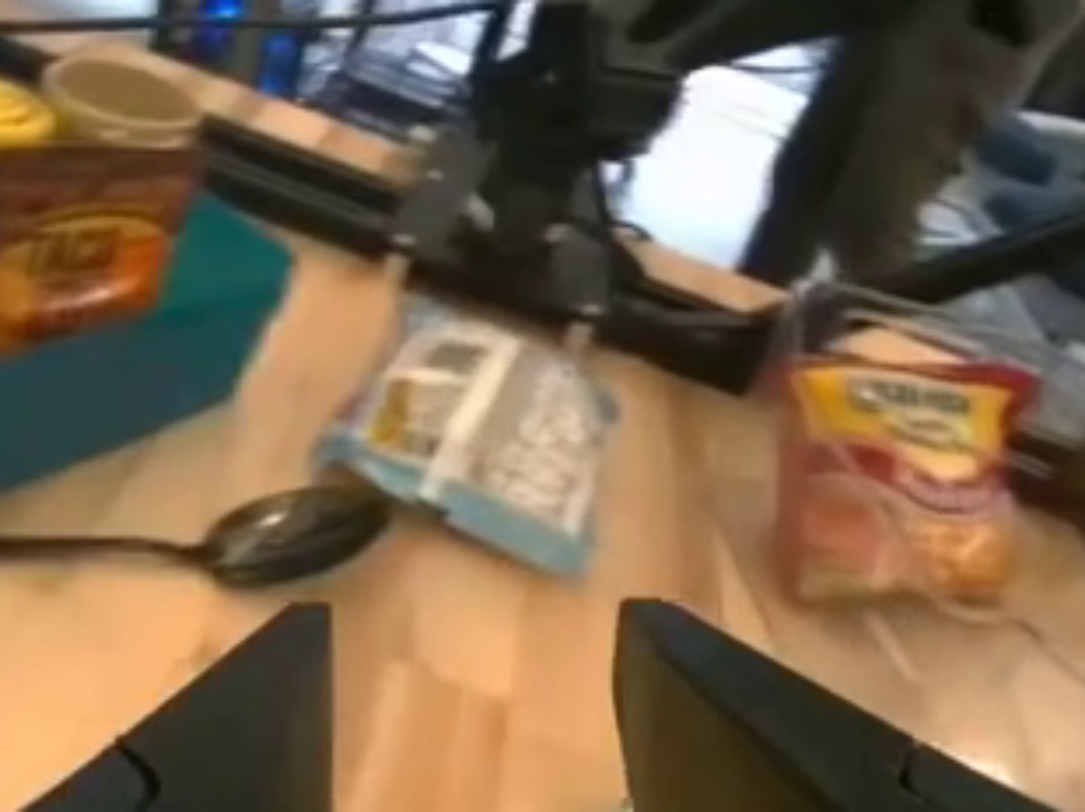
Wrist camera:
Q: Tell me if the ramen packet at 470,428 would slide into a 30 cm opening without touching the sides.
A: yes
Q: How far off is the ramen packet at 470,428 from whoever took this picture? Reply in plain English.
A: Measured from the camera, the ramen packet at 470,428 is 45.3 cm away.
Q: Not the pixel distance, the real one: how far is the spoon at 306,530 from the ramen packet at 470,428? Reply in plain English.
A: The vector from the spoon at 306,530 to the ramen packet at 470,428 has a length of 9.2 cm.
